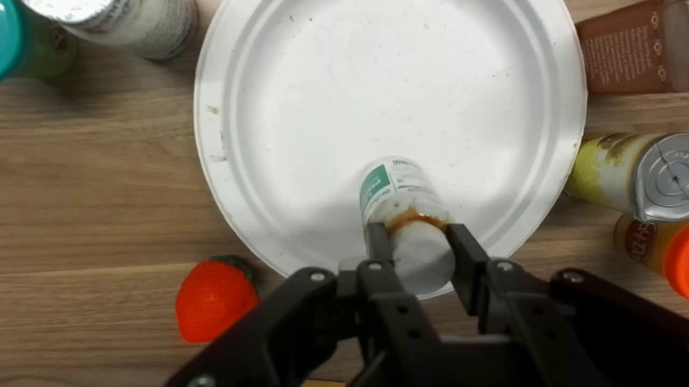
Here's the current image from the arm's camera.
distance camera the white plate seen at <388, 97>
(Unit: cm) 23.3
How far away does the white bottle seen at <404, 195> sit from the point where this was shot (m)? 0.182
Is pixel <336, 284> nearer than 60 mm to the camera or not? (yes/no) No.
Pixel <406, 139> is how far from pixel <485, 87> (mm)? 55
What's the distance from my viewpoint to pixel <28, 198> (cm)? 23.1
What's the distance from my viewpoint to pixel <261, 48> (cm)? 21.8
